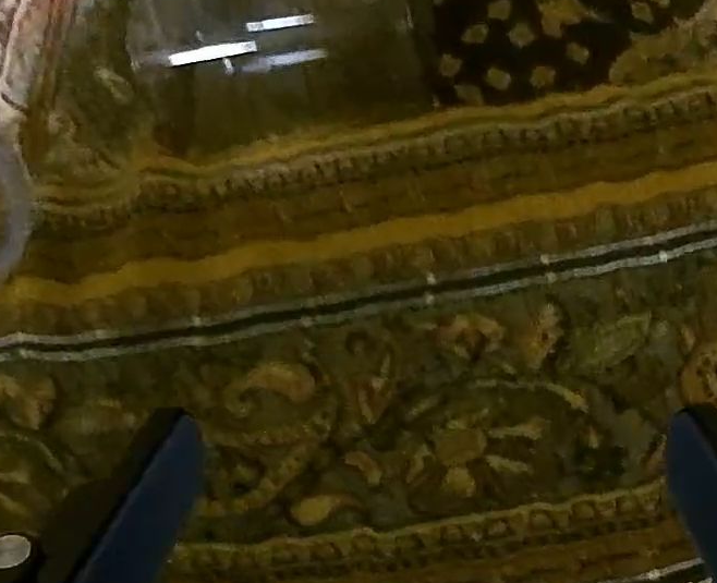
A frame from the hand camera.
Input: distance camera pixel x=539, y=134
Output: 21.9 cm
Input: How far is pixel x=177, y=263 from where the picture was taken?
Output: 22.7 cm
Input: How far apart are pixel x=50, y=307 and pixel x=673, y=69 in real space, point to point?
Output: 24.7 cm
Input: Let me know the depth of pixel x=301, y=165.
Output: 23.1 cm
Input: Find the real distance, not the image one, between pixel x=11, y=410 and pixel x=645, y=11.
Output: 28.4 cm
Input: Camera distance of pixel x=50, y=307?
Output: 23.1 cm
Input: Taking depth into account, what's the distance between pixel x=177, y=263 and pixel x=539, y=134?
Output: 13.3 cm
